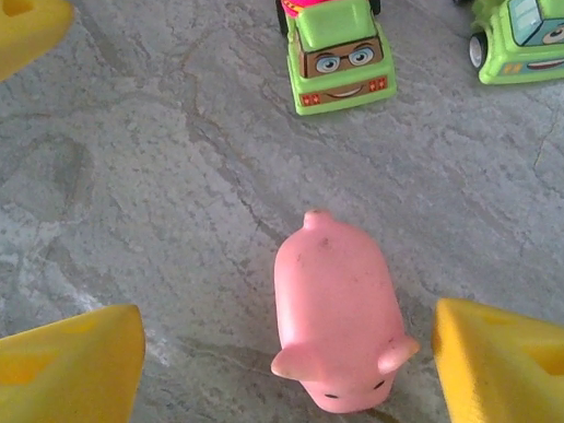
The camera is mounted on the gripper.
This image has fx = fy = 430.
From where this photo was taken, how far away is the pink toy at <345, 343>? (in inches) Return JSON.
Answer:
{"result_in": 3.7}
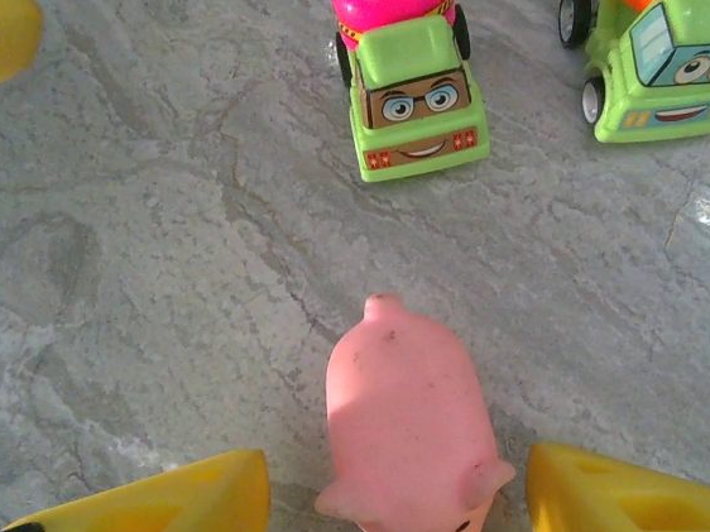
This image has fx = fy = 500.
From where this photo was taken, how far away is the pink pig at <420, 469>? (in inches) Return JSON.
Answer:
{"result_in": 3.2}
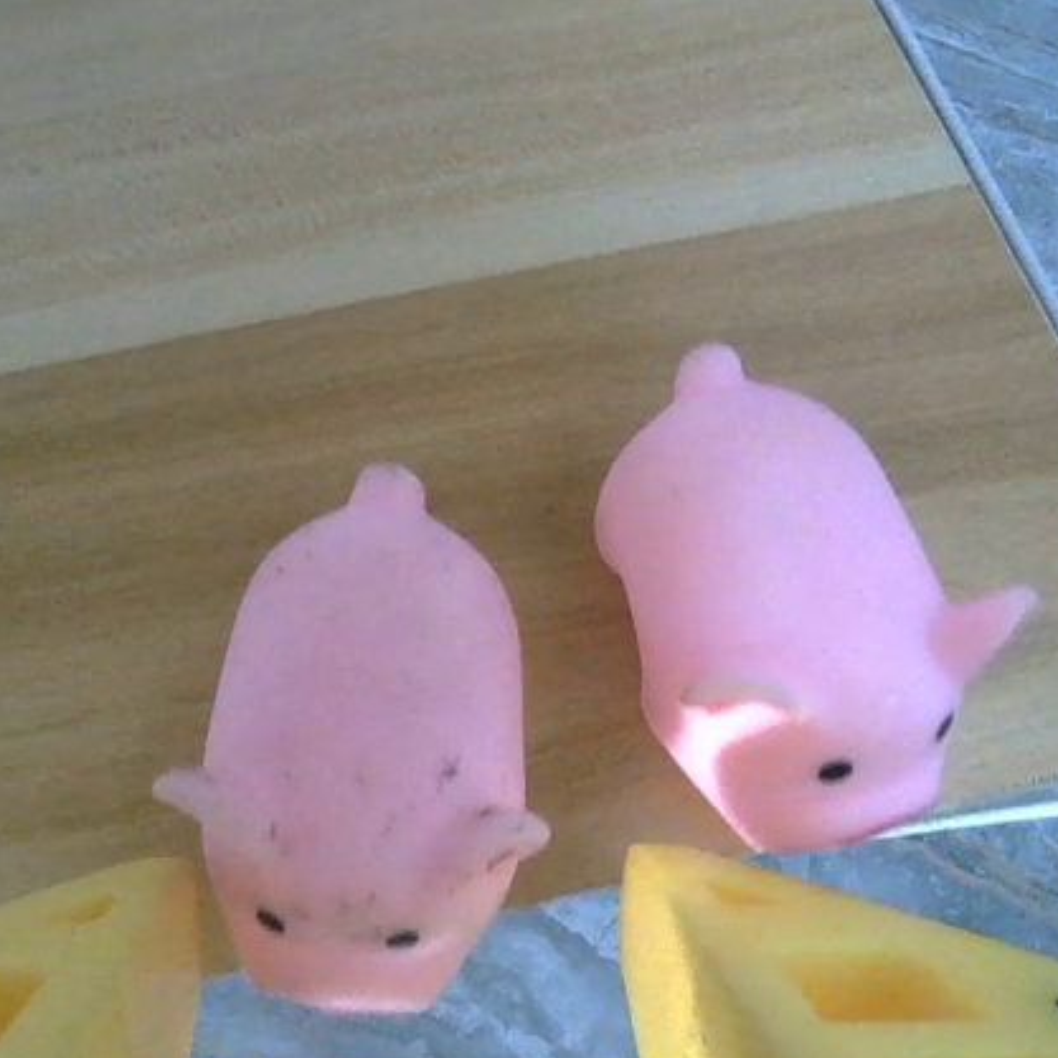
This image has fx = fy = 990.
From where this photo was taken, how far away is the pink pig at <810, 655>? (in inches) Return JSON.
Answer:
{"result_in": 3.4}
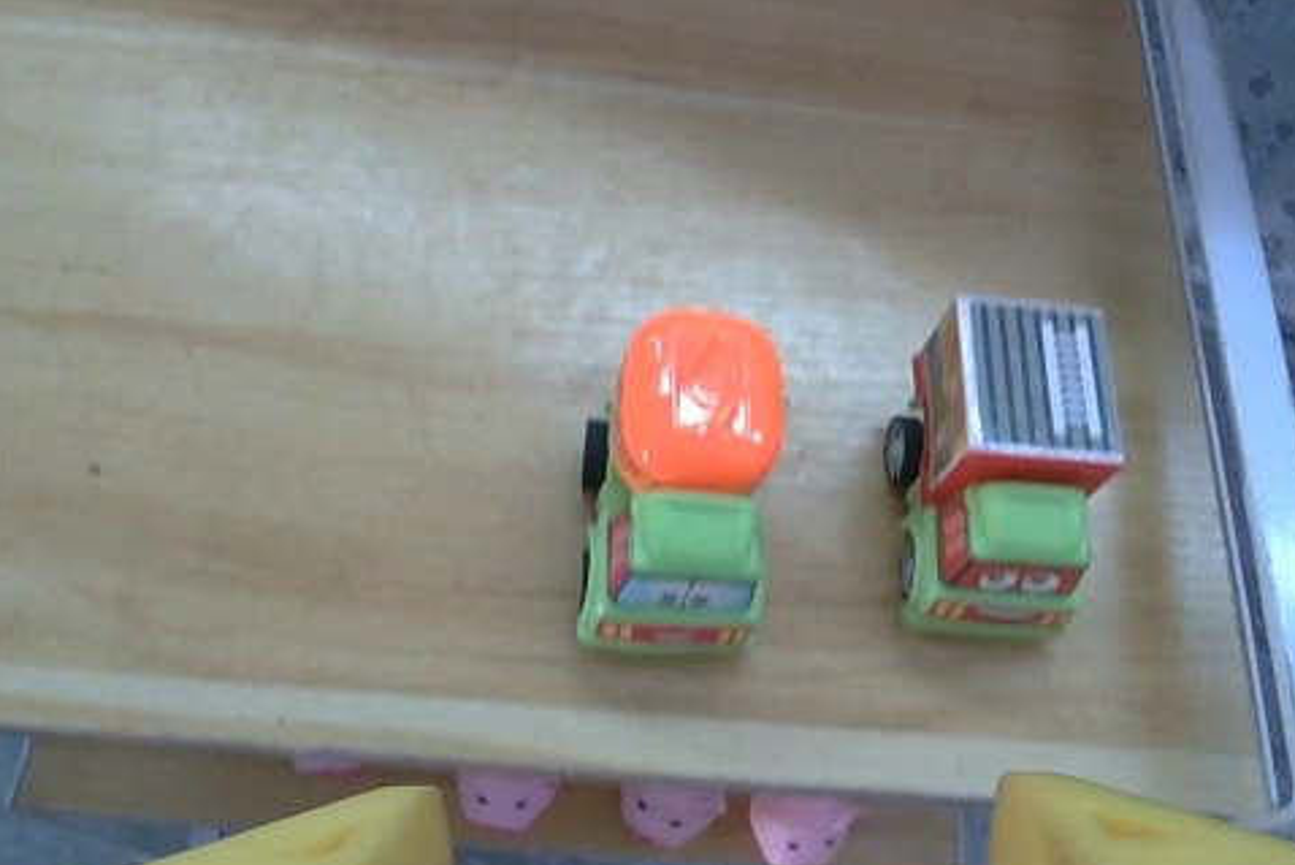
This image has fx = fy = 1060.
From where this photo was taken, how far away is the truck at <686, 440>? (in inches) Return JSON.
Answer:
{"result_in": 6.3}
